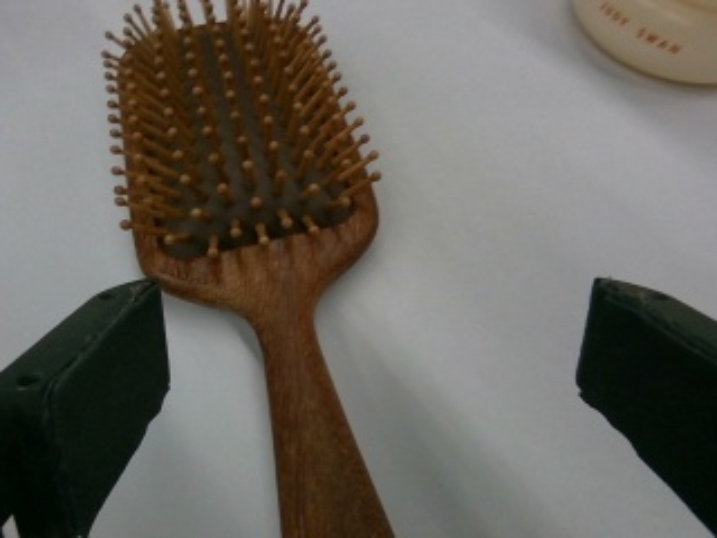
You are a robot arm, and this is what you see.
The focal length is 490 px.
Out of pixel (433, 106) and pixel (220, 465), which is closer in?
Pixel (220, 465)
Is pixel (639, 462) nearer the camera than pixel (536, 23), or is it the reverse?
Pixel (639, 462)
Is it more than 5 cm from the camera to pixel (603, 341)? Write 1 for yes and 0 for no.
1
Would pixel (66, 449) be farther from the viewpoint than pixel (449, 211)? Write 1 for yes and 0 for no.
0
